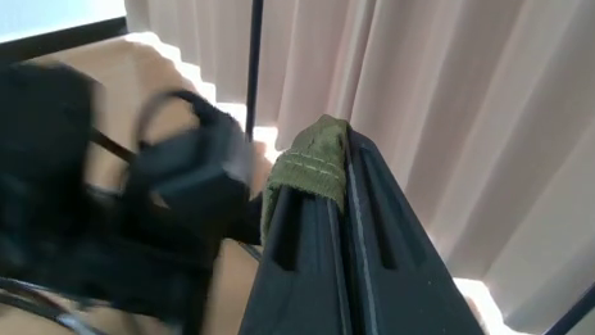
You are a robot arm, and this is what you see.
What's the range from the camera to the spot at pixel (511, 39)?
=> By my estimate, the spot at pixel (511, 39) is 74.0cm from the camera.
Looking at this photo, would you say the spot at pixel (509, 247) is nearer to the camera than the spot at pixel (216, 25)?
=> yep
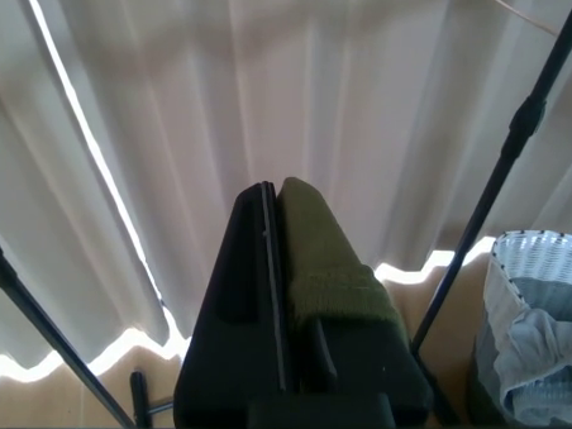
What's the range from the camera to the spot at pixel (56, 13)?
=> By my estimate, the spot at pixel (56, 13) is 51.3cm from the camera.
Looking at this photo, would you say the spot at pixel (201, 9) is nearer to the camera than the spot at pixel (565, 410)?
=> yep
